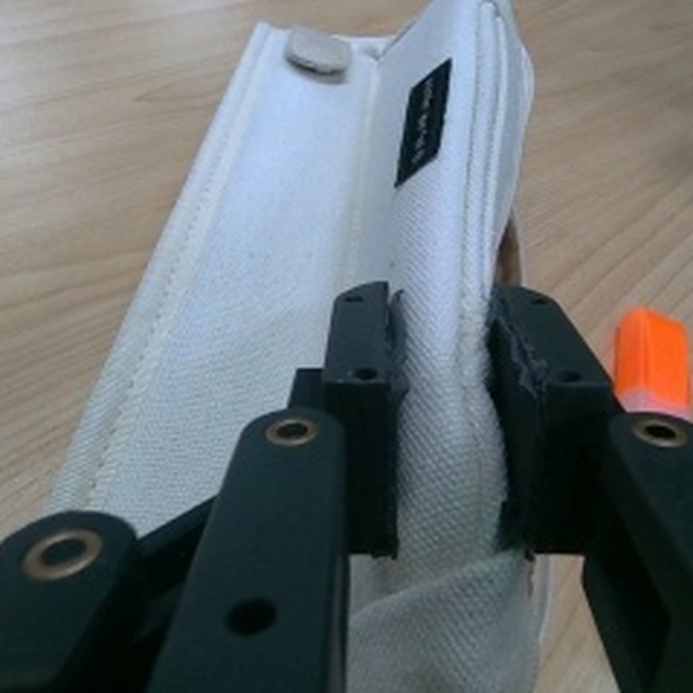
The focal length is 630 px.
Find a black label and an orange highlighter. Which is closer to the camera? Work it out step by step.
Black label: pixel (427, 94), depth ≈ 17.1 cm
Orange highlighter: pixel (653, 343), depth ≈ 21.9 cm
Comparison: 17.1 < 21.9
Closer: black label
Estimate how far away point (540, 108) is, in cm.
32.2
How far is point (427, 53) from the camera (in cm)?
18.5
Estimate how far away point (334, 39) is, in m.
0.261
